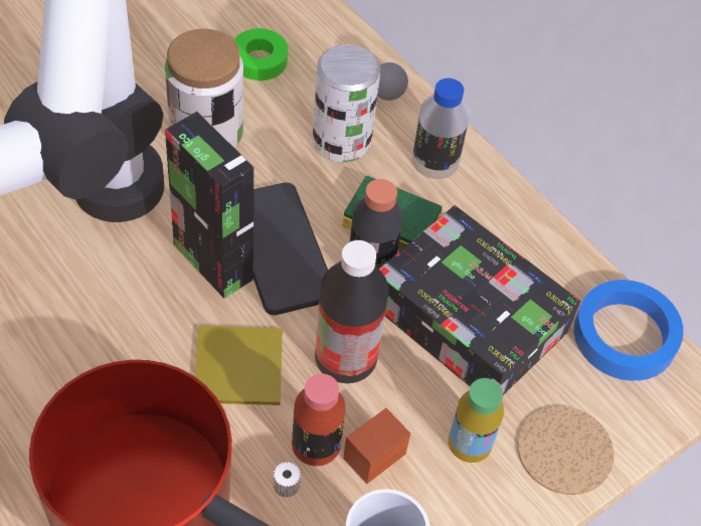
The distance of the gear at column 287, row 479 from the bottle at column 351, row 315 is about 6.3 inches.
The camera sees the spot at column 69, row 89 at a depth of 41.2 inches.
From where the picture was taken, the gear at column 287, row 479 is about 44.4 inches away.
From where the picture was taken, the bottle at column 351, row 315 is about 44.0 inches away.
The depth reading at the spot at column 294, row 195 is 52.5 inches.
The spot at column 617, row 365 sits 48.2 inches from the camera.
